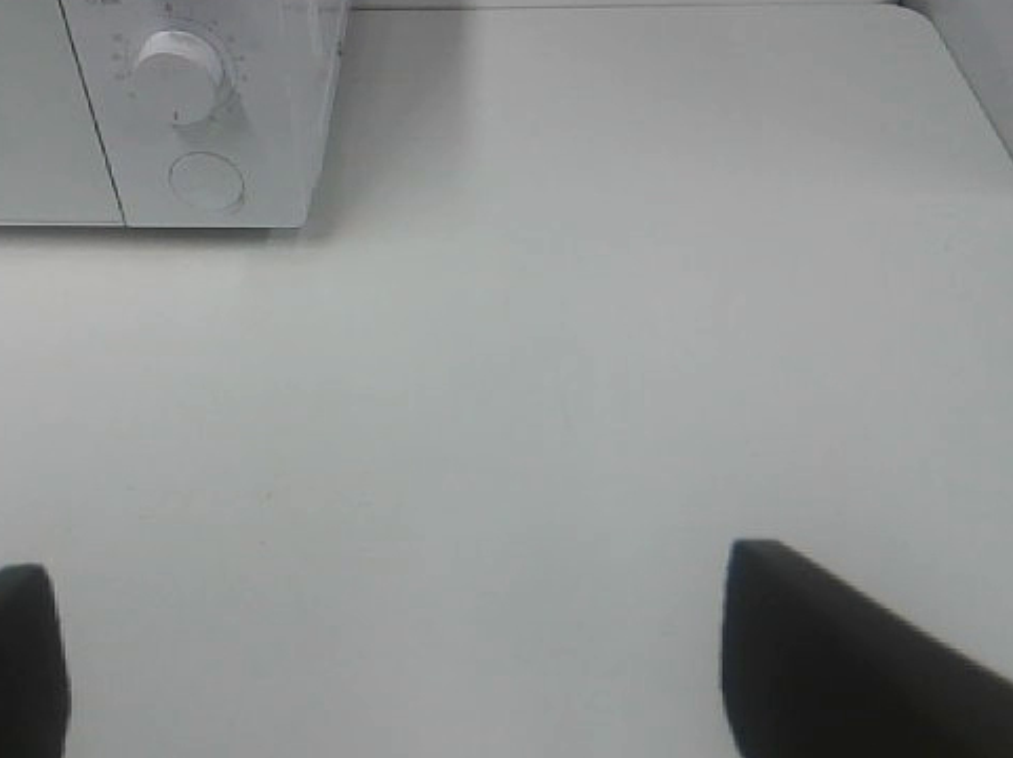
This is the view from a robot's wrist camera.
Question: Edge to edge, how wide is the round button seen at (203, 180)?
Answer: 0.035 m

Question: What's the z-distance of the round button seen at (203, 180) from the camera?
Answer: 0.508 m

